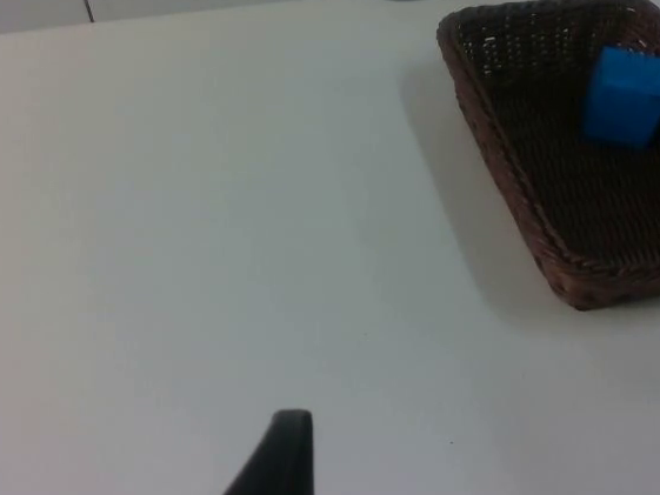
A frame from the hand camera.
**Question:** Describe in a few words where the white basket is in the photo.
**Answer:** The basket is dark brown, at upper right.

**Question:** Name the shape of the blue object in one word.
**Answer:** Cube

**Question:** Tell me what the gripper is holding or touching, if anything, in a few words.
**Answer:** Nothing at all.

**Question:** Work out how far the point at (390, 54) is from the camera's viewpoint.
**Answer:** approximately 684 mm

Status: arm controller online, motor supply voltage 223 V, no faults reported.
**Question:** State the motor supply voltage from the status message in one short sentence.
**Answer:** The motor supply voltage is 223 V.

